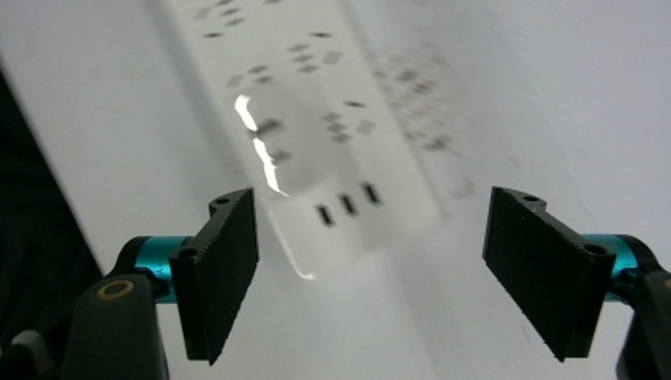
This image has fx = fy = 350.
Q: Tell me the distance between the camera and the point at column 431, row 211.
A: The depth is 183mm.
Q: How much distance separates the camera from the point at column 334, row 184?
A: It's about 187mm away.
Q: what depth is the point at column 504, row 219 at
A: Roughly 98mm from the viewpoint.
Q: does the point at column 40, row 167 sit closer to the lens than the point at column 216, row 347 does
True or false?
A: false
